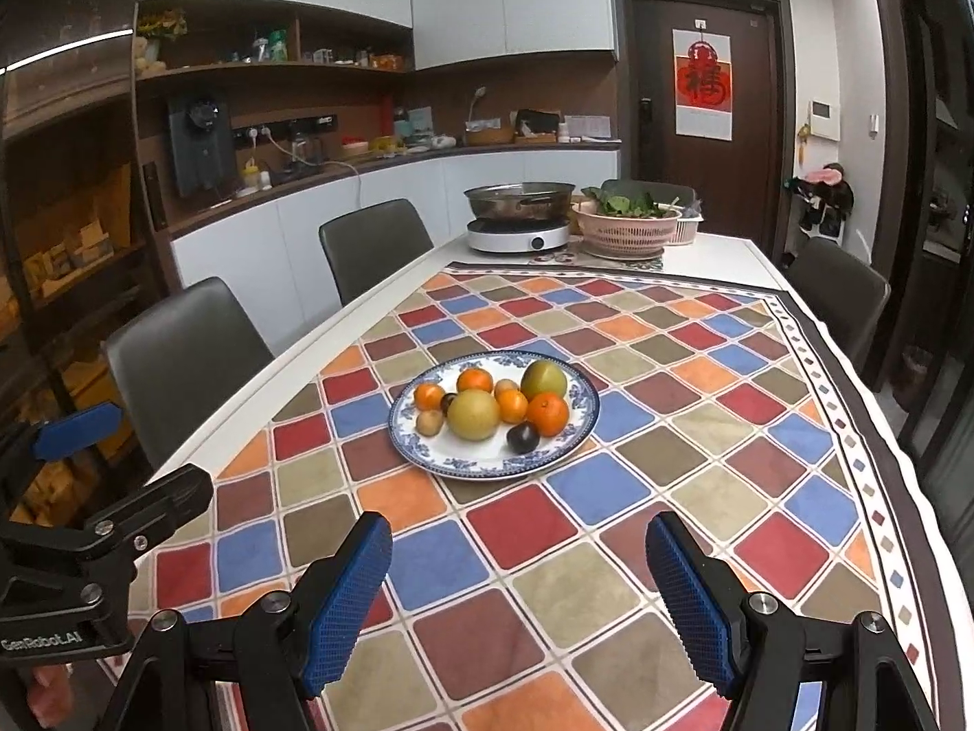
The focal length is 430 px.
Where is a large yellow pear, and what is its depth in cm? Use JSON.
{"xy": [473, 414], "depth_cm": 38.5}
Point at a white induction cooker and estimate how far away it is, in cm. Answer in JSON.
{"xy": [518, 234], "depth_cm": 86.9}
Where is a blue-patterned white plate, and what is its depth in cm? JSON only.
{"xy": [475, 468], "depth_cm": 36.3}
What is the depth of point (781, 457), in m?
0.36
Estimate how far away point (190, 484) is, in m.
0.11
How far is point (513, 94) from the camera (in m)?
1.85
